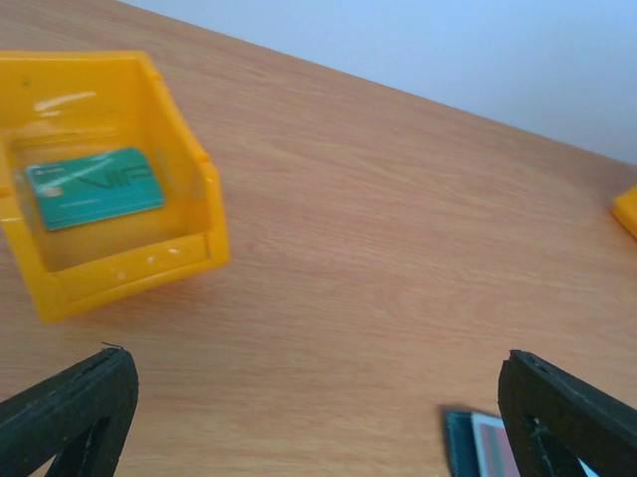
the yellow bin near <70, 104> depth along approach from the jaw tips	24.1 centimeters
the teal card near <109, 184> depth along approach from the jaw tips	22.6 centimeters
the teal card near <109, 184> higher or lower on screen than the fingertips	higher
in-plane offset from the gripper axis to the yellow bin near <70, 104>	19.6 centimeters to the left and 3.3 centimeters up
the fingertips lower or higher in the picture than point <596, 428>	higher
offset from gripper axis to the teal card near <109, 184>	17.0 centimeters to the left and 2.7 centimeters down
